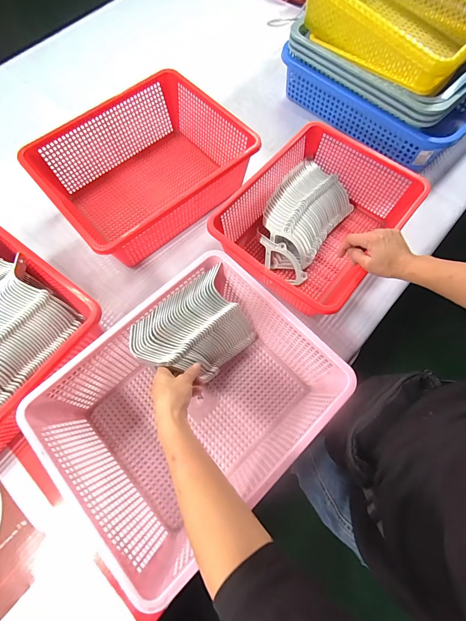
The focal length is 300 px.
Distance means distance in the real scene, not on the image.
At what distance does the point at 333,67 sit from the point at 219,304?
590 mm

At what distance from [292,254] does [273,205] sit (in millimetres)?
106

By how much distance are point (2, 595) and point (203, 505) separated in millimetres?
407

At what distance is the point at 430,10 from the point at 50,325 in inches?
41.69

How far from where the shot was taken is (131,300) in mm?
602

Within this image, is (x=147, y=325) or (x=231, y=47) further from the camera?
(x=231, y=47)

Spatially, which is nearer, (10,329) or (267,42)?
(10,329)

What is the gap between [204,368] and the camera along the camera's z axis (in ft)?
1.634

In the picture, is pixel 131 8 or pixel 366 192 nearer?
pixel 366 192

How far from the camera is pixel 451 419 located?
12.64 inches

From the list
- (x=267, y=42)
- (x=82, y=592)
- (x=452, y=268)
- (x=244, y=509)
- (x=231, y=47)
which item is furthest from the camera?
(x=231, y=47)

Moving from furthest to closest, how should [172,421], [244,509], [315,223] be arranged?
[315,223] > [172,421] > [244,509]

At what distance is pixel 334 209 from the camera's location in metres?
0.635

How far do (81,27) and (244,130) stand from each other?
77.0cm

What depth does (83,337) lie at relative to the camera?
44.3 cm

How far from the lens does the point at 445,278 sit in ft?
1.319

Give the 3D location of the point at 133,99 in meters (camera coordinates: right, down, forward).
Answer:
(-0.219, -0.462, 0.650)

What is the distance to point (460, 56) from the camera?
1.798 ft

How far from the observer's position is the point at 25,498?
1.568ft

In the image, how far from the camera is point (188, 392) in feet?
1.356

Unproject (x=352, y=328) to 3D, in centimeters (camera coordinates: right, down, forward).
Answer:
(23.1, 3.5, 57.1)

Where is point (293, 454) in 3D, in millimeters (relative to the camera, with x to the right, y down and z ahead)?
(77, 184, 379)

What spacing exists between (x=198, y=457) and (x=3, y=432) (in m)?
0.393
